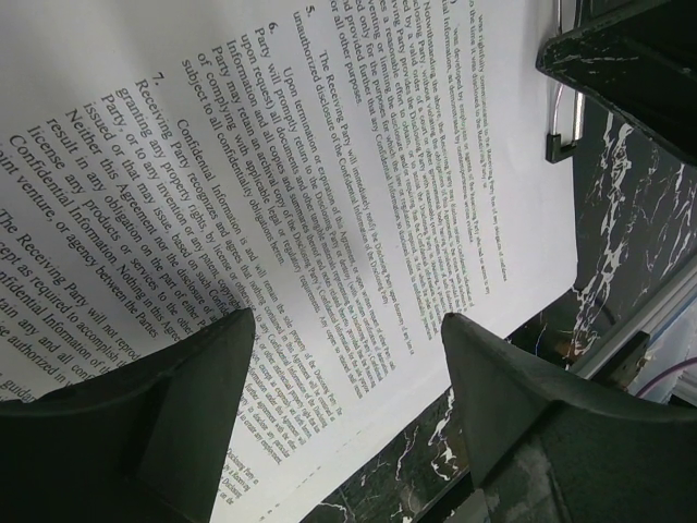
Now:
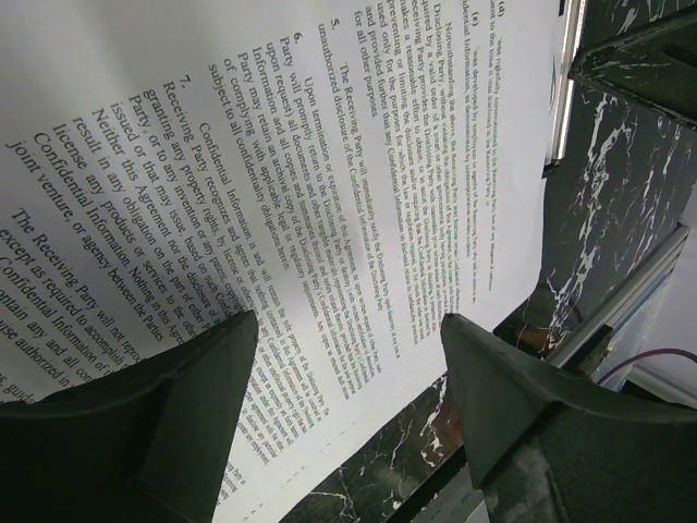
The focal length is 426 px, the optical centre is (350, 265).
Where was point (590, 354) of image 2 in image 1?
[624, 363]
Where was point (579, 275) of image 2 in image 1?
[605, 273]
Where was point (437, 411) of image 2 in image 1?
[446, 418]
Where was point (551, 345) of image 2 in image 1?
[577, 351]
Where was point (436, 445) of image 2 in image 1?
[448, 456]
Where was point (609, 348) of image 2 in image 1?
[647, 357]
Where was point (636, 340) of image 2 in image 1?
[679, 350]
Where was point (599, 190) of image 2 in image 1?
[621, 179]
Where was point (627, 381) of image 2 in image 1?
[672, 396]
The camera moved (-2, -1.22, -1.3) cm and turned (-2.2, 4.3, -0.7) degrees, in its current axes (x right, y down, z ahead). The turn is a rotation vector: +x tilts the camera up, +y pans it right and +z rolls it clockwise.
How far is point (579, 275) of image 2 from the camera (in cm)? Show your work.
Same point in image 1: (605, 273)
Lens distortion: small
Without the rotation = (605, 273) rotated by (2.2, -4.3, 0.7) degrees = (563, 259)
Shift in x = 563 − 579 = -16 px
Pixels from centre = 563 − 350 = 213 px
Depth = (focal length × move right − pixels from centre × move ahead) / shift = (426 × (-2) − 213 × (-1.3)) / (-16) = (-852 − (-276.9)) / (-16) = -575.1 / (-16) = 35.9 cm
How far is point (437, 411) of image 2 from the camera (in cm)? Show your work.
Same point in image 1: (446, 418)
Lens distortion: small
Without the rotation = (446, 418) rotated by (2.2, -4.3, 0.7) degrees = (410, 399)
Shift in x = 410 − 437 = -27 px
Pixels from centre = 410 − 350 = 60 px
Depth = (focal length × move right − pixels from centre × move ahead) / shift = (426 × (-2) − 60 × (-1.3)) / (-27) = (-852 − (-78)) / (-27) = -774 / (-27) = 28.7 cm
